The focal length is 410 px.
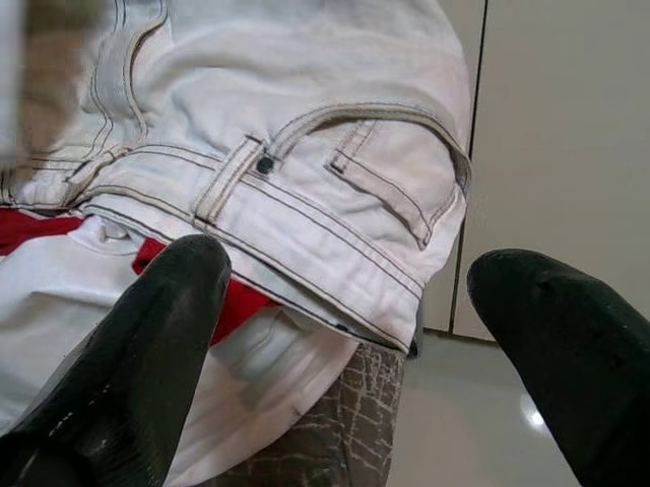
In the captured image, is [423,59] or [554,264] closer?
[554,264]

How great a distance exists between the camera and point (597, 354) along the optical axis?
67mm

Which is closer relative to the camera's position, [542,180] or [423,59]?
[423,59]

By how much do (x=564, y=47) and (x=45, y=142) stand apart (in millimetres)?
439

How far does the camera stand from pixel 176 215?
0.186 meters

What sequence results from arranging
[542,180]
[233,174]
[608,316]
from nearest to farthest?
[608,316] < [233,174] < [542,180]

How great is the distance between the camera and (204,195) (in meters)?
0.185

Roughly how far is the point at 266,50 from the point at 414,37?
80 millimetres

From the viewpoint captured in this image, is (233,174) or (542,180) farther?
(542,180)

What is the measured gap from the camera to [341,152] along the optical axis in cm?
19.5

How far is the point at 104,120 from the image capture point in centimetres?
23.8

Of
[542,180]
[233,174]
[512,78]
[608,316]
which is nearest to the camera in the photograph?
[608,316]

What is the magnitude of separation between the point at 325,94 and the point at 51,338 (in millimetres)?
182

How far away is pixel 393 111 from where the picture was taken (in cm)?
20.4

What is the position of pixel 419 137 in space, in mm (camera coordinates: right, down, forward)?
(49, -51, 208)

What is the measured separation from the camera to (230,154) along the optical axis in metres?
0.195

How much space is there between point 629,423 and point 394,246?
14.6 centimetres

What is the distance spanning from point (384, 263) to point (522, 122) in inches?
13.82

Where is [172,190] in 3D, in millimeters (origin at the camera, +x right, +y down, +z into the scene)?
(-69, -22, 189)

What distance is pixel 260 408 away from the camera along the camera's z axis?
331 mm

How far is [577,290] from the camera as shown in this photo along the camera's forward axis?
7.1cm

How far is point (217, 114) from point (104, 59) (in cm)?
8.9

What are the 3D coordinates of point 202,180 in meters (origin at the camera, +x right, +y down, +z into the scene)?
(-0.056, -0.027, 0.191)
